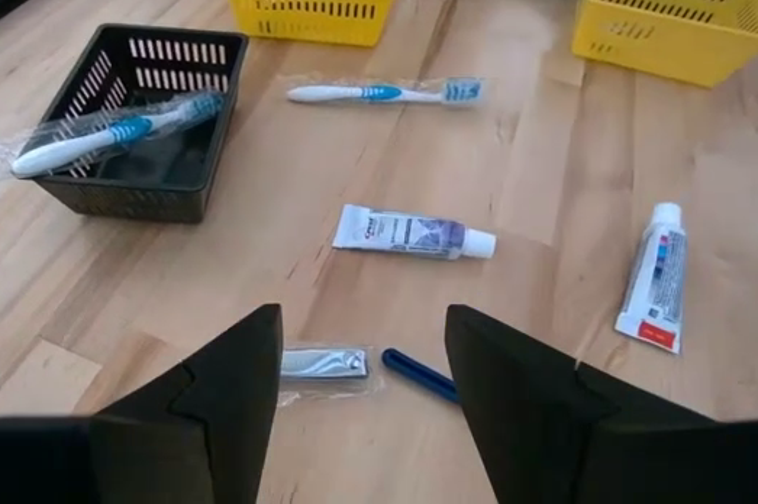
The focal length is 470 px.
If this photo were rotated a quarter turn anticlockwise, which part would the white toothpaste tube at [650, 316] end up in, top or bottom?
Top

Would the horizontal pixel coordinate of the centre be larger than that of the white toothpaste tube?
No

